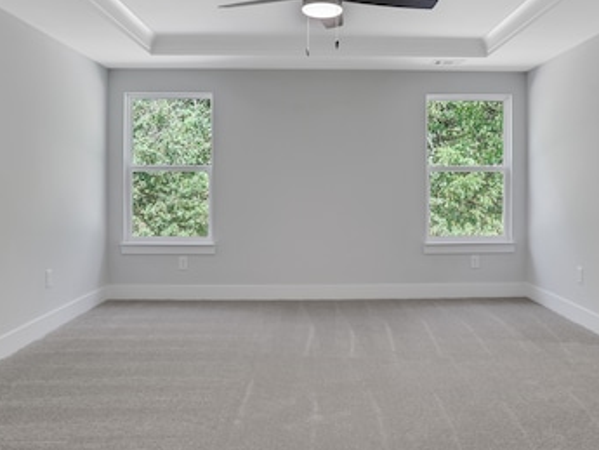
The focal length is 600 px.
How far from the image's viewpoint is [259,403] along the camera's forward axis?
308 centimetres

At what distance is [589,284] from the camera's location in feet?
14.8

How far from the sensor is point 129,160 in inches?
232

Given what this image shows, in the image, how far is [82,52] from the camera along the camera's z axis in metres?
5.09

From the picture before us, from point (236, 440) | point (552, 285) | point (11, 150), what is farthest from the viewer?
point (552, 285)

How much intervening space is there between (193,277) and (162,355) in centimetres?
193

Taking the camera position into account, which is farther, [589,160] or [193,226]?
[193,226]

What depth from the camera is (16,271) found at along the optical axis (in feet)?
13.7

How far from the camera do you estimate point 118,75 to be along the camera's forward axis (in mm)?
5778

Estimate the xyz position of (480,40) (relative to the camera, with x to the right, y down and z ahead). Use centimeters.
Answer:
(158, -160, 500)

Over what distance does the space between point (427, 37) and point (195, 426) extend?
12.0 ft

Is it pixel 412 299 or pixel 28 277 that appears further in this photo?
pixel 412 299

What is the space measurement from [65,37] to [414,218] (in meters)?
3.43

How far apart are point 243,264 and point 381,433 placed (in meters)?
3.34

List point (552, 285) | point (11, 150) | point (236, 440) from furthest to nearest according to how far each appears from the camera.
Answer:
1. point (552, 285)
2. point (11, 150)
3. point (236, 440)

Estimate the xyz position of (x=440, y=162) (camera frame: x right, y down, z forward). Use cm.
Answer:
(141, -63, 585)

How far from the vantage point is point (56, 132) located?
185 inches

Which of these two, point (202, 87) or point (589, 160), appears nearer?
point (589, 160)

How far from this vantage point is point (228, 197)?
19.0 ft

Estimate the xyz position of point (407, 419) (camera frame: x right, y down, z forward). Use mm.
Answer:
(507, 900, 2826)

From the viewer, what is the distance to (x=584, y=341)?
416 cm

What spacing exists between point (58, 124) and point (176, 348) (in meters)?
2.01

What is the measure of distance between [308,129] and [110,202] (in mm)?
2025
